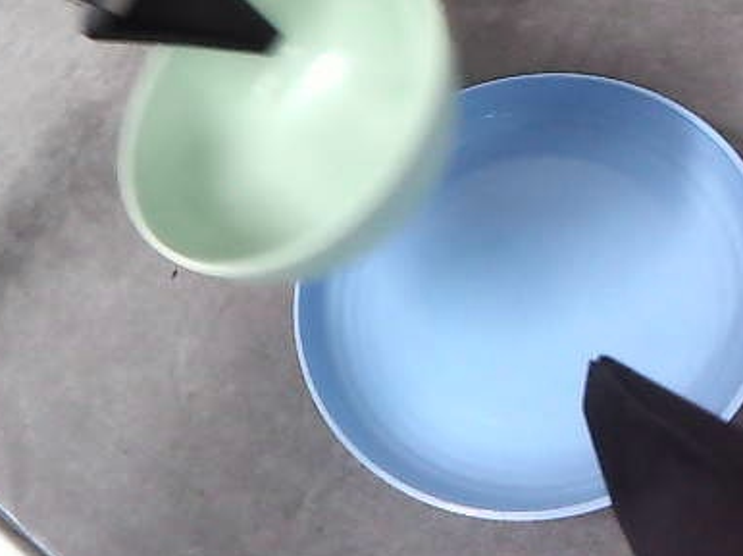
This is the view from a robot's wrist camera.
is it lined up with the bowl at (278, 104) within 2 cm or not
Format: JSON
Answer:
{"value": false}
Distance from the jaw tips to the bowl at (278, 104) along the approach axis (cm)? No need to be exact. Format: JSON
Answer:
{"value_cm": 28}
